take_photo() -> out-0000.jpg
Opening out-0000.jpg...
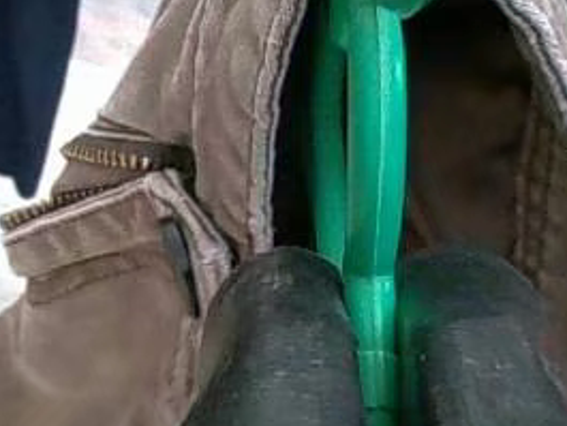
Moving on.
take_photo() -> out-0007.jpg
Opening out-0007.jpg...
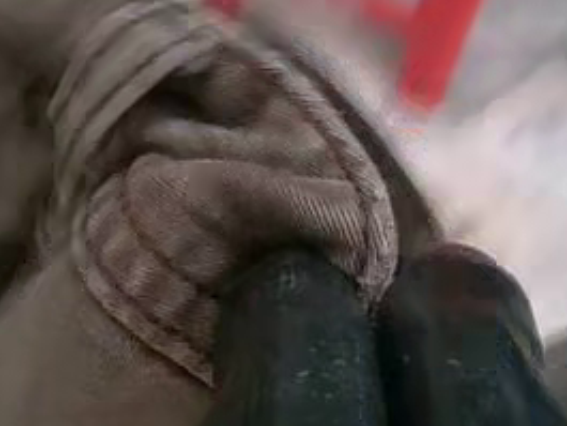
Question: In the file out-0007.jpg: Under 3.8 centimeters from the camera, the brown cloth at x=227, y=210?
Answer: no

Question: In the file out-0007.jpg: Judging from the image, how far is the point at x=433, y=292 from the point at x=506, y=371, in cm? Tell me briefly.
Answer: Close to 1.2 centimeters.

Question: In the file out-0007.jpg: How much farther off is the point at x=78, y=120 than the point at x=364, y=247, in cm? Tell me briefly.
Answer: 2.5 centimeters behind.

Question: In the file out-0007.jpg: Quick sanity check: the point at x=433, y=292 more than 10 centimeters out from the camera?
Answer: no

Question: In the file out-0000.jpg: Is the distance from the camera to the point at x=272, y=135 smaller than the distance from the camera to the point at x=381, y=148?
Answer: no

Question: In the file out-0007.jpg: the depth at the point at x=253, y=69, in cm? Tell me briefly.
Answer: 10.1 centimeters from the camera.

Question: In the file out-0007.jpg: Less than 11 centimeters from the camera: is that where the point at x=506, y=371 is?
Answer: yes

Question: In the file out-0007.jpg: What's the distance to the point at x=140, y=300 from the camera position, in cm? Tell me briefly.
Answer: Maybe 9.6 centimeters.

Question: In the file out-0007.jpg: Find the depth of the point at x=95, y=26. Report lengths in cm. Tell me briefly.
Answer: The depth is 11.7 centimeters.

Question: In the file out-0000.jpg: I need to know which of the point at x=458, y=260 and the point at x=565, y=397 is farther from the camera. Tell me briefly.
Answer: The point at x=458, y=260 is further.

